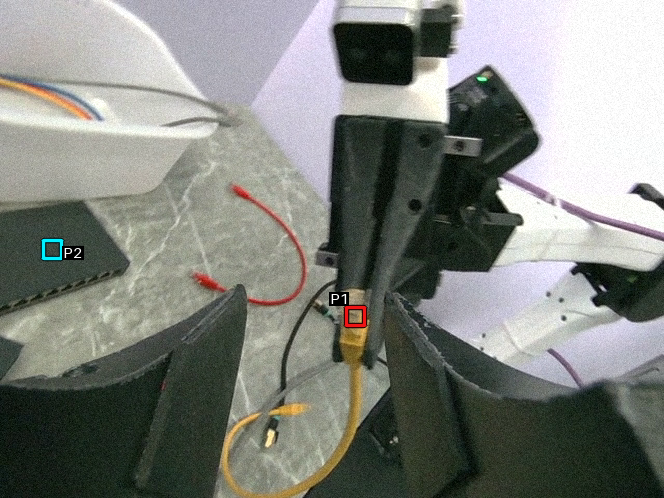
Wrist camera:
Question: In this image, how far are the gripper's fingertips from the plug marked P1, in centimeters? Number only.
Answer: 2.8

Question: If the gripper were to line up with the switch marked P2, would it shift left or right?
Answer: left

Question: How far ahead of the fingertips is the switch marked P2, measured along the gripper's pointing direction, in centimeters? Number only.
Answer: 18.3

